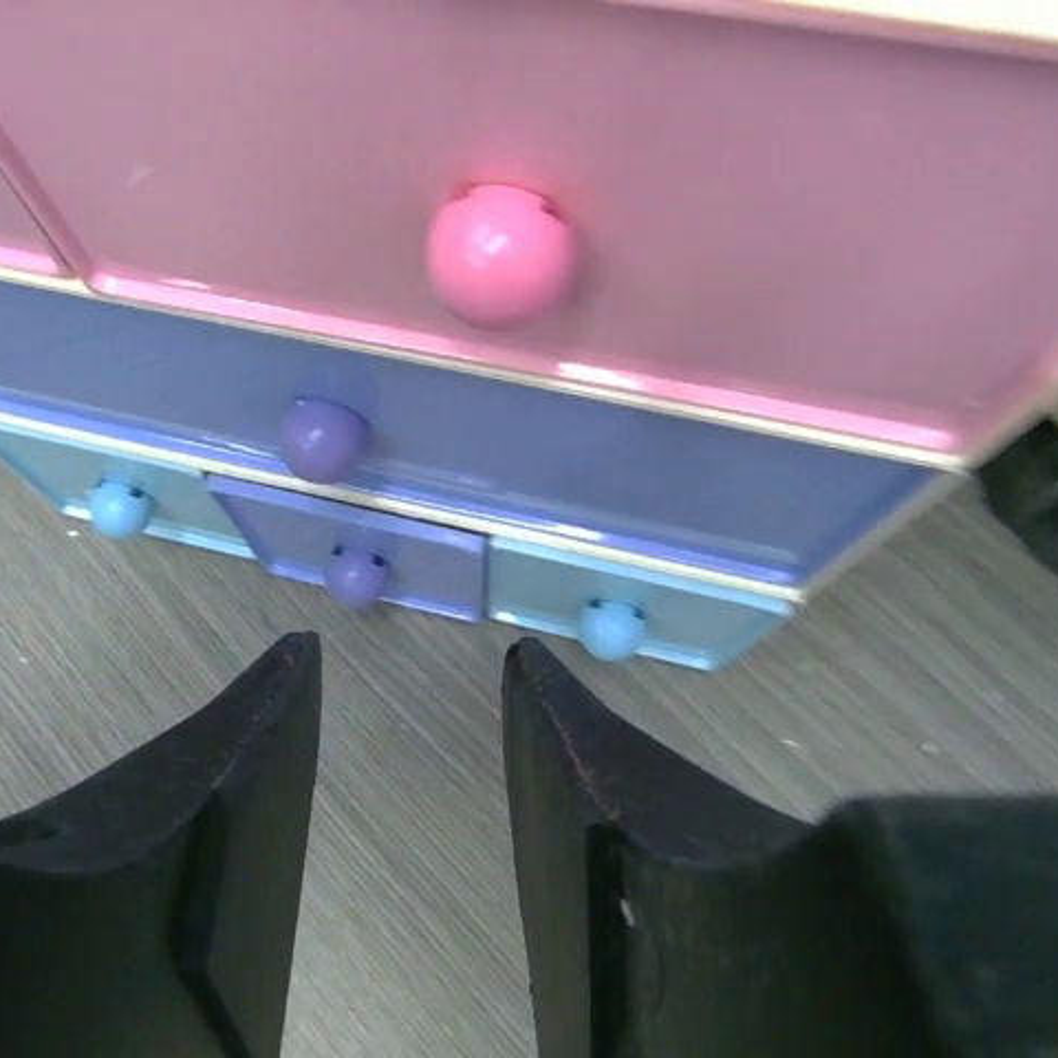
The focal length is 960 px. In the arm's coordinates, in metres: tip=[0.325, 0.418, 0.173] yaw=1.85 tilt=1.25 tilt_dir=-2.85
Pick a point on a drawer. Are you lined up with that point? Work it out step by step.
Drawer: at (375, 556)
Spot straight below the gripper: (438, 785)
Offset right in the image ≈ -0.016 m
Offset up in the image ≈ 0.057 m
Image right, in the arm's axes = (cos(yaw), sin(yaw)) = (cos(1.85), sin(1.85)) = (-0.276, 0.961)
Image up, in the arm's axes = (-sin(yaw), cos(yaw)) = (-0.961, -0.276)
Move = offset right · image right + offset up · image up = -0.016 · (-0.276, 0.961) + 0.057 · (-0.961, -0.276) = (-0.050, -0.031) m
Goal = tip + move = (0.325, 0.418) + (-0.050, -0.031) = (0.275, 0.387) m
Length of the move = √((-0.050)² + (-0.031)²) = 0.059 m
Lined up (within 0.02 m)? 0.059 ≥ 0.02, so no
